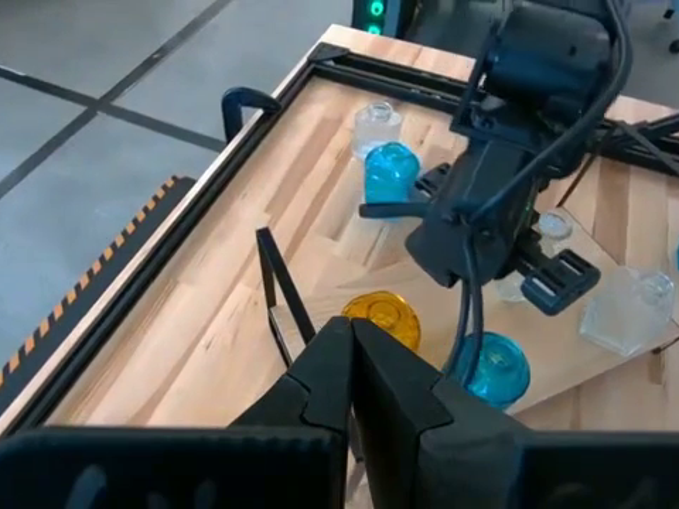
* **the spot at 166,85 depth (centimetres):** 222.0
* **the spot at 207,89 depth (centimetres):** 221.6
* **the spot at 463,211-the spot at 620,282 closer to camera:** spot at 463,211
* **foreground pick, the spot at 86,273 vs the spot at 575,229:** spot at 575,229
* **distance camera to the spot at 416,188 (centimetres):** 45.8
